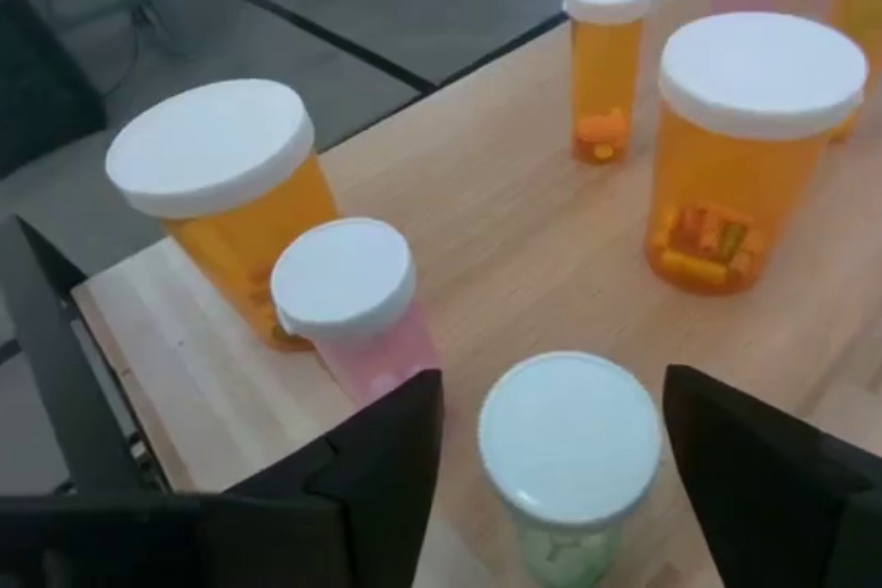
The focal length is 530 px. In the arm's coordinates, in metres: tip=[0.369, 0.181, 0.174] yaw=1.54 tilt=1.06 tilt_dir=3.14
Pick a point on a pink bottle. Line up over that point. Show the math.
Pink bottle: pixel (356, 311)
Going straight down, the gripper lands at: (551, 457)
Error right in the image ≈ -0.034 m
Error up in the image ≈ 0.002 m
Image right, in the arm's axes = (cos(yaw), sin(yaw)) = (cos(1.54), sin(1.54)) = (0.031, 1.000)
Image up, in the arm's axes = (-sin(yaw), cos(yaw)) = (-1.000, 0.031)
Move = error right · image right + error up · image up = -0.034 · (0.031, 1.000) + 0.002 · (-1.000, 0.031) = (-0.003, -0.034) m
New position = tip + move = (0.369, 0.181) + (-0.003, -0.034) = (0.366, 0.147) m
Distance to move = √((-0.003)² + (-0.034)²) = 0.034 m
Lined up to begin with (within 0.02 m)? 0.034 ≥ 0.02, so no
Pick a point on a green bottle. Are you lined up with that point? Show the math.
Green bottle: pixel (565, 466)
Going straight down, the gripper lands at: (551, 457)
Error right in the image ≈ 0.000 m
Error up in the image ≈ -0.027 m
Image right, in the arm's axes = (cos(yaw), sin(yaw)) = (cos(1.54), sin(1.54)) = (0.031, 1.000)
Image up, in the arm's axes = (-sin(yaw), cos(yaw)) = (-1.000, 0.031)
Move = error right · image right + error up · image up = 0.000 · (0.031, 1.000) + (-0.027) · (-1.000, 0.031) = (0.027, -0.001) m
New position = tip + move = (0.369, 0.181) + (0.027, -0.001) = (0.396, 0.180) m
Distance to move = √(0.027² + (-0.001)²) = 0.027 m
Lined up (within 0.02 m)? 0.027 ≥ 0.02, so no
